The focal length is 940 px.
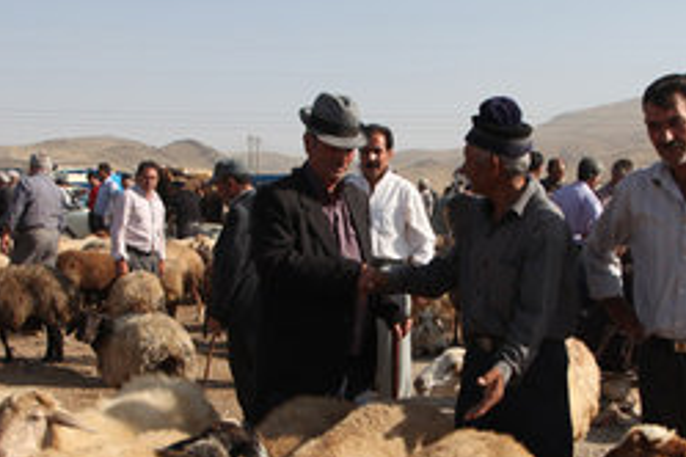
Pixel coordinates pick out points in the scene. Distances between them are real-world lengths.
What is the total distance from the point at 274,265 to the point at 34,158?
8831mm

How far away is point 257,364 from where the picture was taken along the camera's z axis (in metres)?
5.51

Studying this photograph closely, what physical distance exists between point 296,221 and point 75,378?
729 centimetres

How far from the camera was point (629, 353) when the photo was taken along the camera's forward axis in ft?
30.9

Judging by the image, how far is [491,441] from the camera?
4331 millimetres

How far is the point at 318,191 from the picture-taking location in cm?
530

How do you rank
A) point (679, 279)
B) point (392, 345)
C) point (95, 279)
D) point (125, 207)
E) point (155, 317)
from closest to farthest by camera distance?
point (679, 279), point (392, 345), point (155, 317), point (125, 207), point (95, 279)

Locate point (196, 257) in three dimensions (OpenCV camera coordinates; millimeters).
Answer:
(-2381, 508, 15766)

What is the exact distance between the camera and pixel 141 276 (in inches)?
459

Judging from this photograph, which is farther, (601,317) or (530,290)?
(601,317)

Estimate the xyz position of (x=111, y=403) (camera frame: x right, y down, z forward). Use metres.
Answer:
(-1.32, 1.01, 5.44)

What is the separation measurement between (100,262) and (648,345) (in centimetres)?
1060

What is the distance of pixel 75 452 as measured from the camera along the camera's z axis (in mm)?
4288

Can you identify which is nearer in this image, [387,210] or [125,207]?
[387,210]

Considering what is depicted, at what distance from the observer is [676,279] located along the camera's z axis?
4.22m

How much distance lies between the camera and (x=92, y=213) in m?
18.9

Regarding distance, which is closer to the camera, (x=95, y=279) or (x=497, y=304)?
(x=497, y=304)

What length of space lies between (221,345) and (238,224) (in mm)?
9248

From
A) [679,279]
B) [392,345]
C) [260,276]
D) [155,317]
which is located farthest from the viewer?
[155,317]

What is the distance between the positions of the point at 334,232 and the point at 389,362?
1.61m

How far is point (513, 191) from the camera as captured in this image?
4.29 meters

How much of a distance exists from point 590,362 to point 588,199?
149 inches

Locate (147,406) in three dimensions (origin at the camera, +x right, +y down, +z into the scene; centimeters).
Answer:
(-112, 103, 544)
